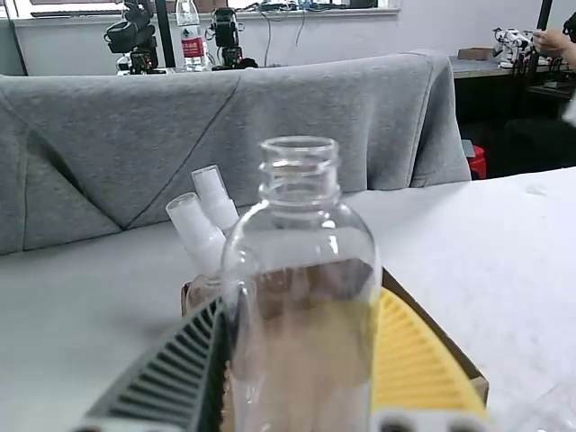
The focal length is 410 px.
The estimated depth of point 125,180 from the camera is 38.7 cm.
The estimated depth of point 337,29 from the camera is 213.5 cm.
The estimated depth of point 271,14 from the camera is 203.5 cm.
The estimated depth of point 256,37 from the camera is 206.1 cm.
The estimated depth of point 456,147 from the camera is 47.7 cm.
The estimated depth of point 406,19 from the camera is 218.7 cm.
